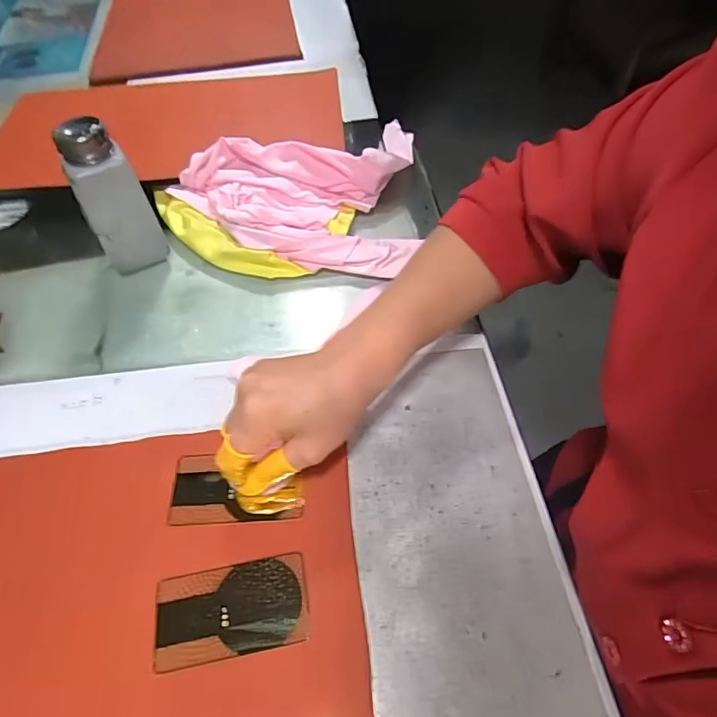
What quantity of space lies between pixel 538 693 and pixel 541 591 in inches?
2.01

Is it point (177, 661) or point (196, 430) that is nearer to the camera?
point (177, 661)

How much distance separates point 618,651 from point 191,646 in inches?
8.52

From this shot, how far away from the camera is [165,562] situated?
304 millimetres

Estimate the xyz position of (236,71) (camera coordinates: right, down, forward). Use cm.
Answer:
(-15.8, -37.1, 65.1)

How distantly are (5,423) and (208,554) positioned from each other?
0.651 feet

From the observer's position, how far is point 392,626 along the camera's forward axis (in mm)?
286

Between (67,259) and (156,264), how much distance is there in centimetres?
9.2

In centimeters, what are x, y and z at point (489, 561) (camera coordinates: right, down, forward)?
(8.0, 12.4, 30.7)

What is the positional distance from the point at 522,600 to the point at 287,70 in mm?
661

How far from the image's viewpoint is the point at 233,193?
0.495 m

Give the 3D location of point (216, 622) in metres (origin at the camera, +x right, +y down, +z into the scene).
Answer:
(-0.080, 0.148, 0.283)

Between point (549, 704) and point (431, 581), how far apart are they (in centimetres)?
8.3

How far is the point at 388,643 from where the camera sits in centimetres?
28.0

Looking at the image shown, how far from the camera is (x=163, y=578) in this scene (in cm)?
29.8

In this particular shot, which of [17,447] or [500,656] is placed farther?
[17,447]

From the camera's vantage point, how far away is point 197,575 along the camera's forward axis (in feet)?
0.978

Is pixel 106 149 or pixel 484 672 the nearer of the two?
pixel 484 672

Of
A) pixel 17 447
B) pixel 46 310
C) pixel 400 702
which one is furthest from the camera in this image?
pixel 46 310

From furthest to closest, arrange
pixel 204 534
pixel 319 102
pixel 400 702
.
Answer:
1. pixel 319 102
2. pixel 204 534
3. pixel 400 702

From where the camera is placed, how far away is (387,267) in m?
0.463

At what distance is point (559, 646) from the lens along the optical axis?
277 millimetres

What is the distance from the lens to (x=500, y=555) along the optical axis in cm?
30.9
